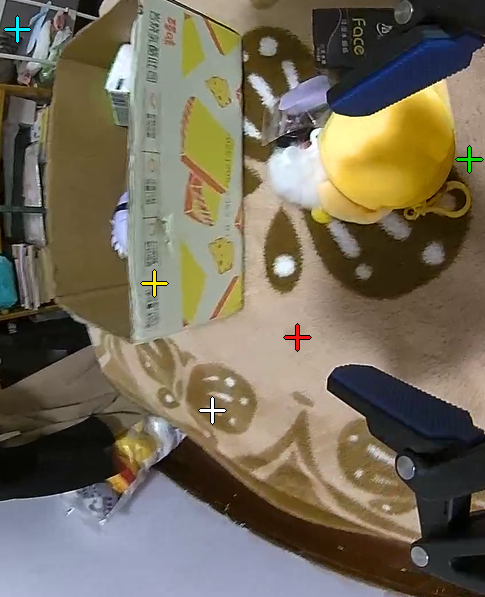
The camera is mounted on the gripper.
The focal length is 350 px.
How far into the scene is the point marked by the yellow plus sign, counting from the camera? 217 mm
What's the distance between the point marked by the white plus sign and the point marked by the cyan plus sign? 1210 mm
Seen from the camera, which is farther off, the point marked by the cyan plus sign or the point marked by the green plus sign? The point marked by the cyan plus sign
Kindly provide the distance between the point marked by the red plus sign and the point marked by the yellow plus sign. 126 mm
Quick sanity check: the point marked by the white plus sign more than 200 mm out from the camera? Yes
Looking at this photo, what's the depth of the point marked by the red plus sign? 283 mm
